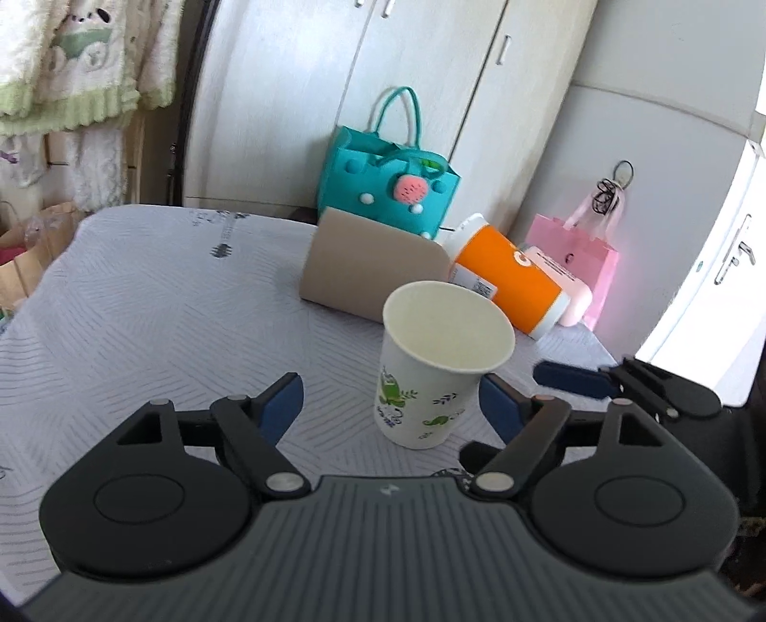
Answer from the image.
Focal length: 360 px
I need the length of the paper cup. 0.090 m.
In three-dimensional space, how far apart are the teal bag at (397, 186) and the paper cup at (445, 335)? 0.581 m.
farther from camera: the paper cup or the teal bag at (397, 186)? The teal bag.
